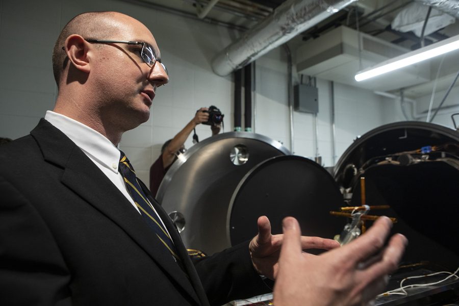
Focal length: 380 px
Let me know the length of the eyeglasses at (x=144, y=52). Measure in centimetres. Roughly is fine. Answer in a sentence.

Measured end to end, the eyeglasses at (x=144, y=52) is approximately 18 cm.

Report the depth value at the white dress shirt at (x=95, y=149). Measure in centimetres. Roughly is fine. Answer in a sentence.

The depth of the white dress shirt at (x=95, y=149) is 74 cm.

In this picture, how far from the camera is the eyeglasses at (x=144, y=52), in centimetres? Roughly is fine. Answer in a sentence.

The eyeglasses at (x=144, y=52) lies at roughly 81 cm from the camera.

